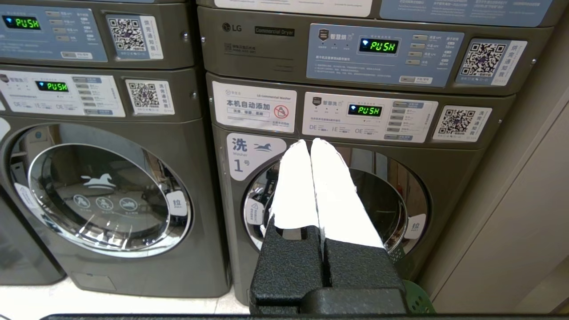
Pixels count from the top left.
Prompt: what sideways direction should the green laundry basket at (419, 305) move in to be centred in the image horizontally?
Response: left

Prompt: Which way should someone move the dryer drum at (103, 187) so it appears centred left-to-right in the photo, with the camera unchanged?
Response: right

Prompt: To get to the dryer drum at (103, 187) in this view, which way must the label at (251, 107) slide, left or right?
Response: left

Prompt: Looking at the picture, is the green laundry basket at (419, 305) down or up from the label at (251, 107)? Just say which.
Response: down

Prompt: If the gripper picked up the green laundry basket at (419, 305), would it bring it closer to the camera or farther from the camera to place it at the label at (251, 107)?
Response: closer

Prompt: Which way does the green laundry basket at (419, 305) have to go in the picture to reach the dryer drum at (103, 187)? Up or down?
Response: up

